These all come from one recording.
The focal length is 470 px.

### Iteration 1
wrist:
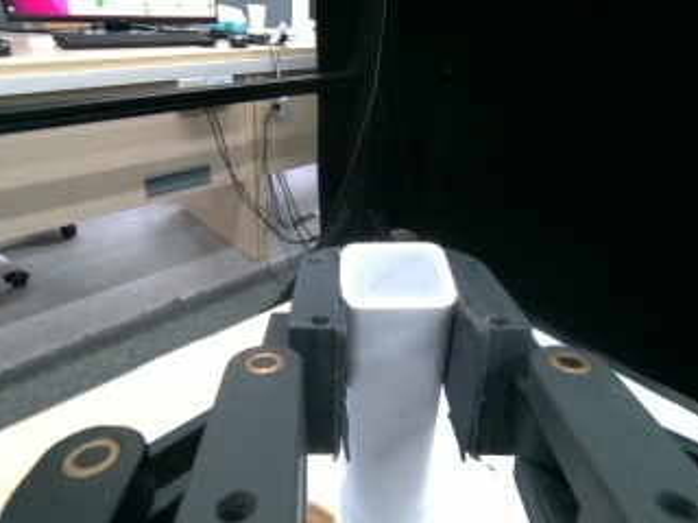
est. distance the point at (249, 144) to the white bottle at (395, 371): 59.6 inches
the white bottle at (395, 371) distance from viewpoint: 3.7 inches
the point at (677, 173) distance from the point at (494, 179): 17.4 inches
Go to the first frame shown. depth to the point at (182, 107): 39.0 inches
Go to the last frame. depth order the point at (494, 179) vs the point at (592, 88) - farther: the point at (494, 179)

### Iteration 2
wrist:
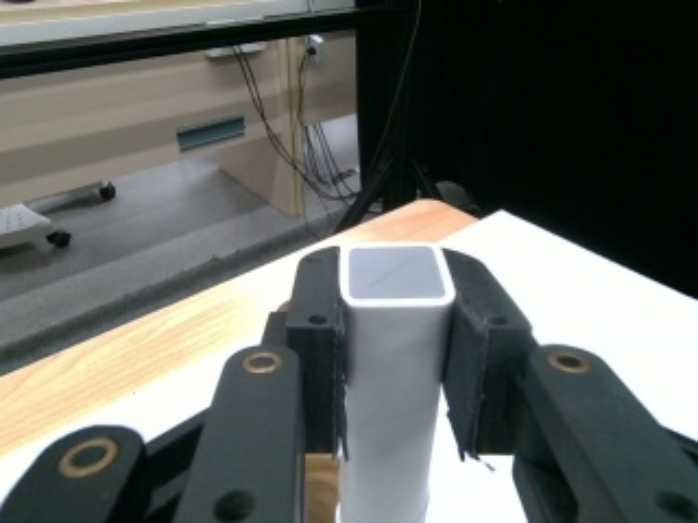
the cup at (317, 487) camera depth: 7.8 inches
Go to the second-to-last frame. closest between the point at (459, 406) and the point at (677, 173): the point at (459, 406)
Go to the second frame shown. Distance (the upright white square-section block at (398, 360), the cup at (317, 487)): 5.2 inches
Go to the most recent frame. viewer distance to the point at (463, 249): 17.9 inches
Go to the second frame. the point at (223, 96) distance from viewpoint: 52.3 inches
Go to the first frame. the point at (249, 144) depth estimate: 59.7 inches
